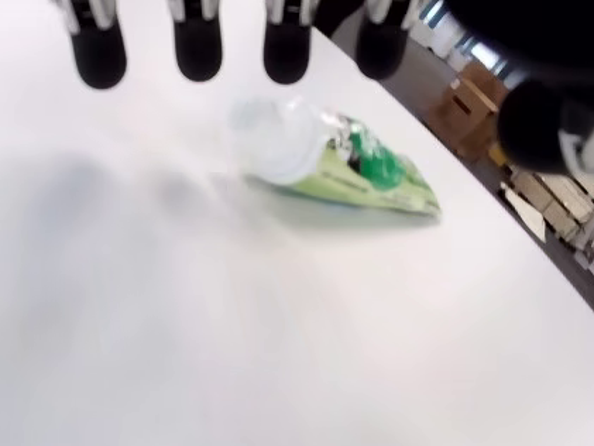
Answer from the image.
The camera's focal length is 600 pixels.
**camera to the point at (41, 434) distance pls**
8.0 centimeters from the camera.

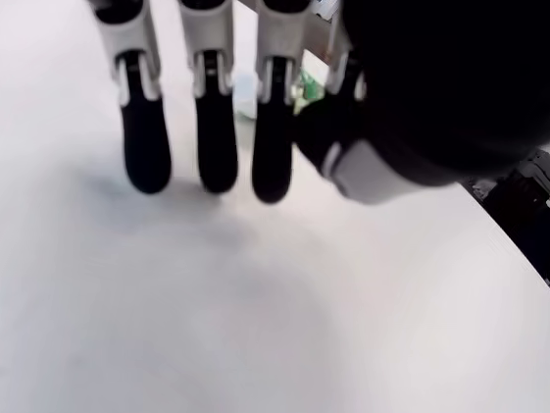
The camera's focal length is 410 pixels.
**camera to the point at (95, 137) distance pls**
11.0 centimeters from the camera.

